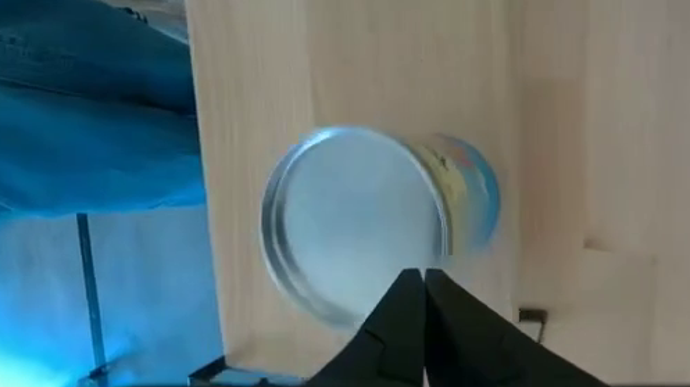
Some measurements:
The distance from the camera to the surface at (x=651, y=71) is 0.294 metres.
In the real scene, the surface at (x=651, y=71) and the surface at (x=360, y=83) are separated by 0.212 metres, point to point.
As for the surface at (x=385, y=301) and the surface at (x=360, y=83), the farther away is the surface at (x=360, y=83).
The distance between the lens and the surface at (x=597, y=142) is 0.314 metres.
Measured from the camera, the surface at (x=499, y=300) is 0.215 metres away.
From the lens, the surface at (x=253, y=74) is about 0.269 metres away.
